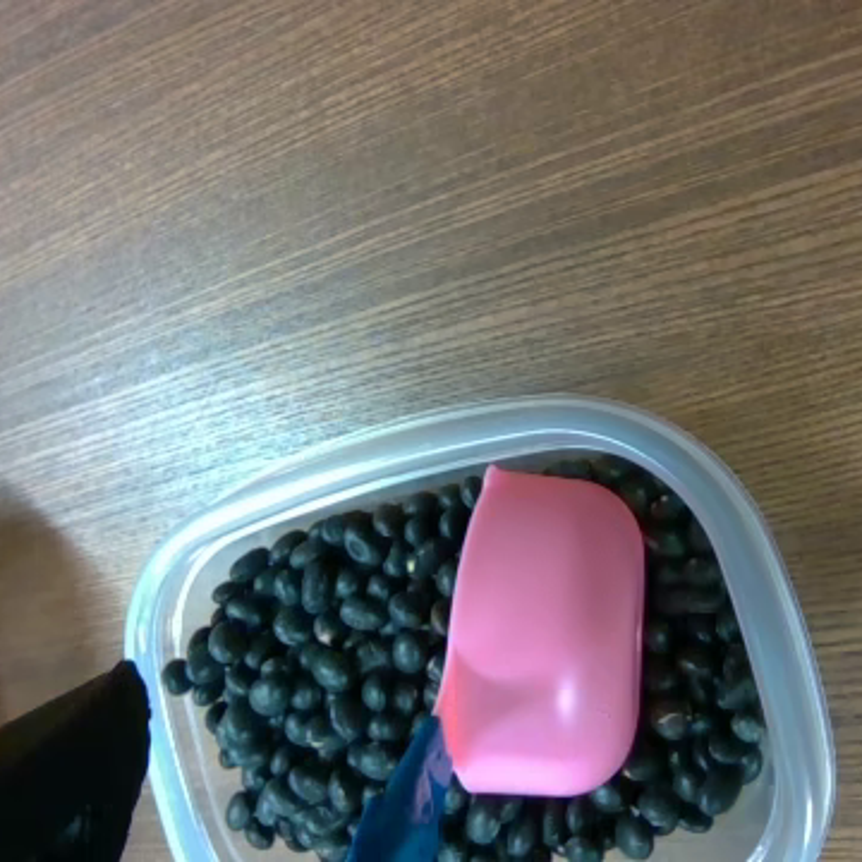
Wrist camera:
From the jaws, how far left or right is the bowl at <398, 458>? No need to be exact.
Left: 29 millimeters
Are the gripper fingertips closer than 80 millimeters to the pink scoop at <542, 669>?
Yep
In gripper-forward terms, how far away is the bowl at <398, 458> from the tips? No need to be exact.
85 millimeters
